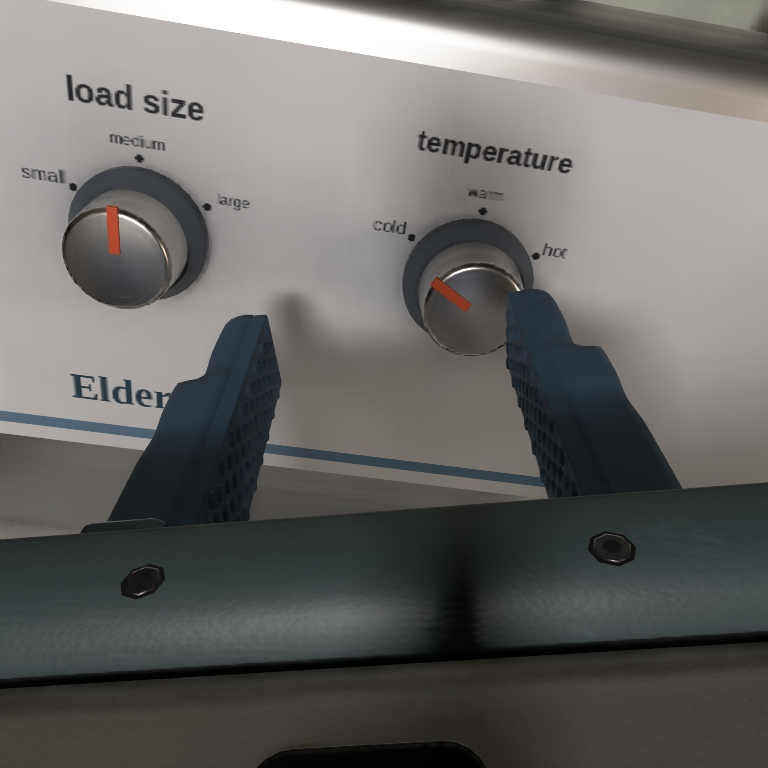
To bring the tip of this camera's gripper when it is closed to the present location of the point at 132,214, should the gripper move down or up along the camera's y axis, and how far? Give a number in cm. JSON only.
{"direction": "up", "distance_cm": 3.1}

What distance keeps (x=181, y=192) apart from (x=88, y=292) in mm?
37

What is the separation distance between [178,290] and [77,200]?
0.035 meters

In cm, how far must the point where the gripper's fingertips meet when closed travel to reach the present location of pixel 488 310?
3.2

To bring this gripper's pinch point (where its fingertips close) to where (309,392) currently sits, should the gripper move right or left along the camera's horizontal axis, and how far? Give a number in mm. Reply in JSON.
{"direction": "left", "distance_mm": 26}

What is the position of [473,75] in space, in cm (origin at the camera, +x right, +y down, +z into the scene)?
(2.3, -7.8, 16.9)

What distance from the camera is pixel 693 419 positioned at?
0.736 ft

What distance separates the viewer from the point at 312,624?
0.215 feet

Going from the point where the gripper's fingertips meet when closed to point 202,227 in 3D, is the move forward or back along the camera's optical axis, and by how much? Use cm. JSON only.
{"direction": "forward", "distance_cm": 2.2}

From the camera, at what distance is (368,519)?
0.077 metres

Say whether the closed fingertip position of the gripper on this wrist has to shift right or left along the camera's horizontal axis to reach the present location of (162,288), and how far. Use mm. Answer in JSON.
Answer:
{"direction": "left", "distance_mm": 60}

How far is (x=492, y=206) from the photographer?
0.186 m

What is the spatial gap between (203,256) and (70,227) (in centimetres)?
3.5

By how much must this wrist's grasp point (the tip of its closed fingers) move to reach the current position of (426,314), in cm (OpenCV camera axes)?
(1.0, -0.8, 1.6)

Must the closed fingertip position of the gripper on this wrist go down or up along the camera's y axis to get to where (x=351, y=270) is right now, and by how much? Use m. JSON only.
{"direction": "up", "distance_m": 0.022}

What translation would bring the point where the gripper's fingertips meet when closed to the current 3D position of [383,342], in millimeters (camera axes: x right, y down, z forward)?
(-2, -2, 46)

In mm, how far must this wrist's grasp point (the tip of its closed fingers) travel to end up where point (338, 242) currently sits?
44

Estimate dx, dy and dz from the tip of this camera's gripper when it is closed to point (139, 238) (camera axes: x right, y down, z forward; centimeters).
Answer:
(-6.3, -2.6, 0.5)

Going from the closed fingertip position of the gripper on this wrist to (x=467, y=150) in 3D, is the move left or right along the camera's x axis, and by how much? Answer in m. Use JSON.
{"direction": "right", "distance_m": 0.021}

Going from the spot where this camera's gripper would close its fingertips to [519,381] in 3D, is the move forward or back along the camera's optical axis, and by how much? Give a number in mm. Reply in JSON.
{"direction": "back", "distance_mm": 19}
